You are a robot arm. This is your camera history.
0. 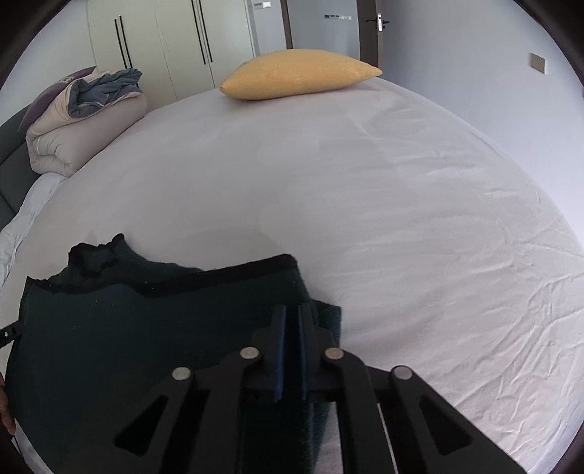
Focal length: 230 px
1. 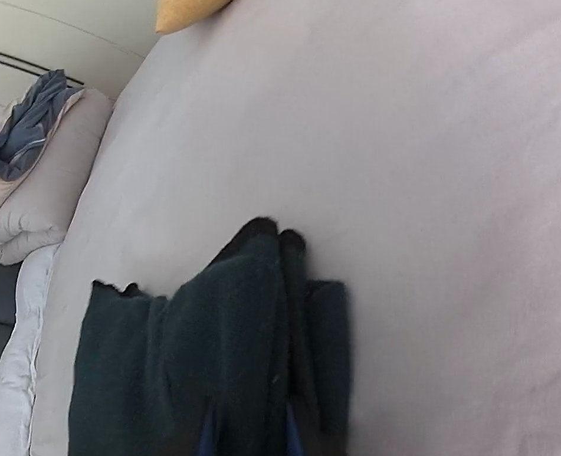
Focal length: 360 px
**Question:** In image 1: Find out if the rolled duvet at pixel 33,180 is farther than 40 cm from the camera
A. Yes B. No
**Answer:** A

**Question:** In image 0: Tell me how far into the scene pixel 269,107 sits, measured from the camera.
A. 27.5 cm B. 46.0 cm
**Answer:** B

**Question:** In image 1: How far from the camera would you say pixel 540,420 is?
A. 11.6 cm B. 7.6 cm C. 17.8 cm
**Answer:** B

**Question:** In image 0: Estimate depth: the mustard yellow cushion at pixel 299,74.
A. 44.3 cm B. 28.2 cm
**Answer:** A

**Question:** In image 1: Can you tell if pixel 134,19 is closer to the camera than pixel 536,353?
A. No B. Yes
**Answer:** A

